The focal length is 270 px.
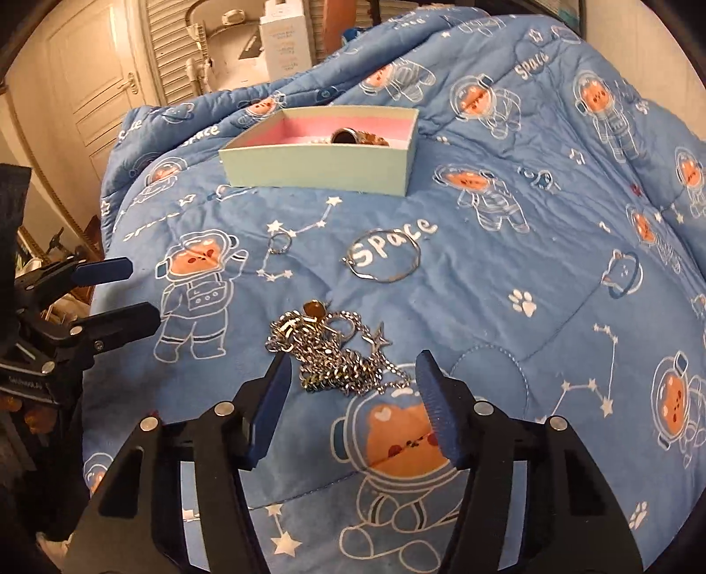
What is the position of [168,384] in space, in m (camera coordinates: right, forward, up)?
(-0.108, 0.126, -0.059)

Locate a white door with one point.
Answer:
(94,76)

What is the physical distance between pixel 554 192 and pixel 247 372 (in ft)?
1.139

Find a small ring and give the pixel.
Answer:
(279,244)

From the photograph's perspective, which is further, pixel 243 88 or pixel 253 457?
pixel 243 88

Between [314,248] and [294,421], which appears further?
[314,248]

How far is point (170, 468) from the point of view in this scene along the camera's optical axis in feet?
0.165

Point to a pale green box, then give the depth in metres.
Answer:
(317,169), 0.236 metres

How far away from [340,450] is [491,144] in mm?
371

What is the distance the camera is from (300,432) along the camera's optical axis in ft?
0.380

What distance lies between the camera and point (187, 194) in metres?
0.273

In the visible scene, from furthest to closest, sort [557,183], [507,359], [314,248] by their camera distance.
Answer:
[557,183] → [314,248] → [507,359]

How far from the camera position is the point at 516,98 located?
0.255 metres

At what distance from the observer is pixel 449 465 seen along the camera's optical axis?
10.2 centimetres

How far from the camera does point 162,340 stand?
0.477ft

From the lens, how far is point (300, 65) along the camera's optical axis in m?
0.511

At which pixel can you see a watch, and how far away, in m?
[349,135], 0.267 m

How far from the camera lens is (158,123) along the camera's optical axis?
0.994 feet

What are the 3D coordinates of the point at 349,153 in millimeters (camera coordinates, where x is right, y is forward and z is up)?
(-2, 215, 113)

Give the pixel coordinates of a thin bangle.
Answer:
(383, 260)

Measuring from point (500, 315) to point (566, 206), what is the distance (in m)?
0.192

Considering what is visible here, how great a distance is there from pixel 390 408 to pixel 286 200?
199 millimetres
